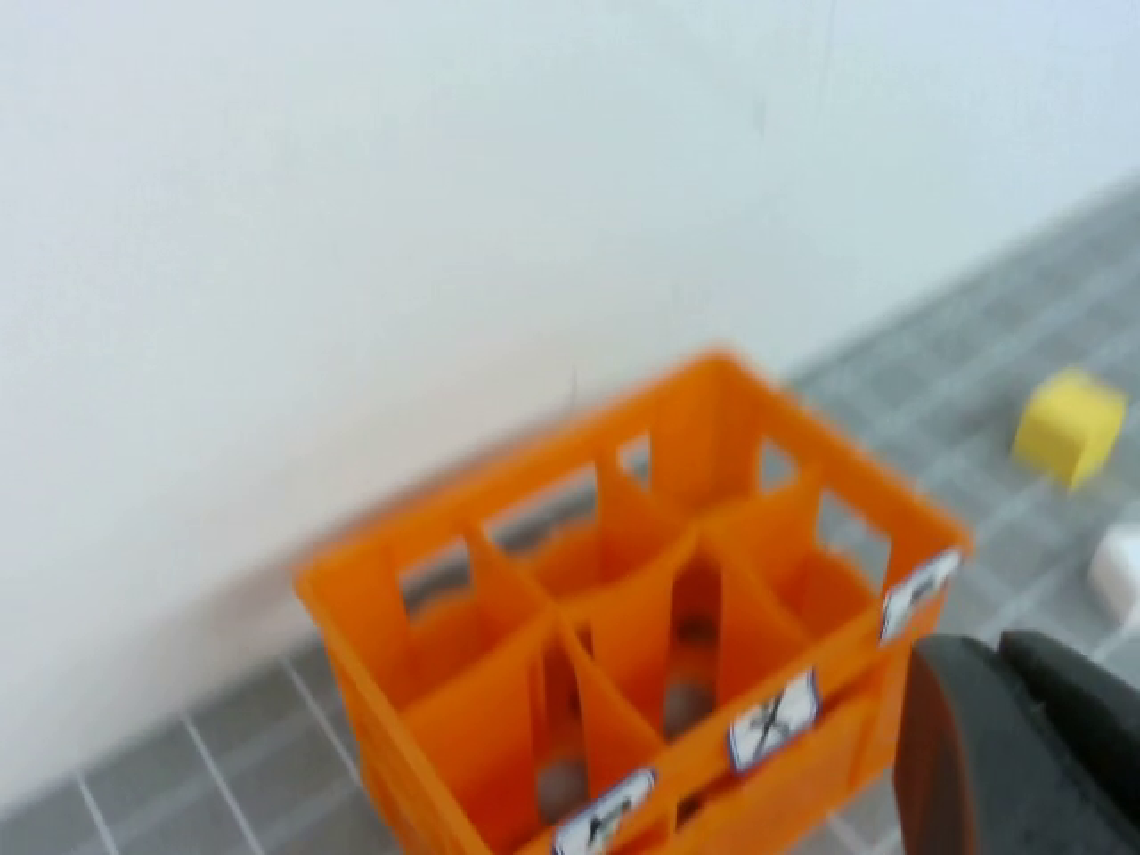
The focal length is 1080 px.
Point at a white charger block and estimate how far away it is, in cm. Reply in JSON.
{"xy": [1114, 570], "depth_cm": 54.0}
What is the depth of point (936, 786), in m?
0.10
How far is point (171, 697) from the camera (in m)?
0.49
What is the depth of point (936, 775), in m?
0.10
